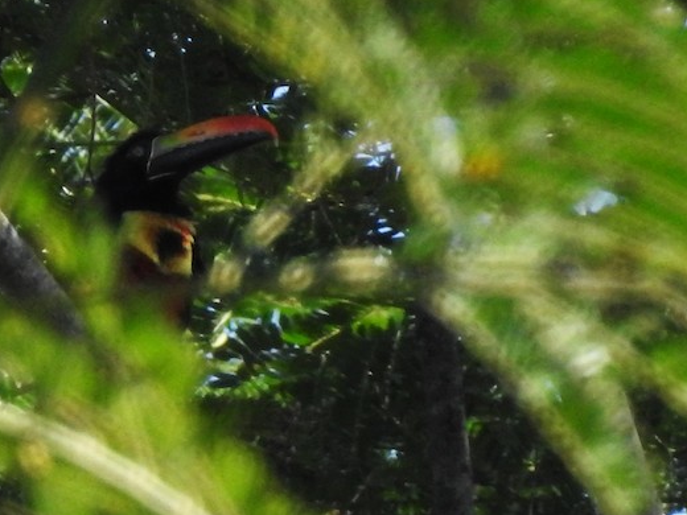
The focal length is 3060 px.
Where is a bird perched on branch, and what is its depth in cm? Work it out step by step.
Pixel: (163, 202)
Opposite edges: (128, 289), (202, 120)
Span in pixels = sqrt((202 - 128)^2 + (289 - 120)^2) = 184 px
Actual span ≈ 15.5 cm
Distance = focal length * actual span / span in pixels = 3060 * 15.5 / 184 = 257.8 cm
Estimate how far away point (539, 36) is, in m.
1.083
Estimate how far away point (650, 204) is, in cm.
108.7
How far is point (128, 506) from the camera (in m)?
1.079
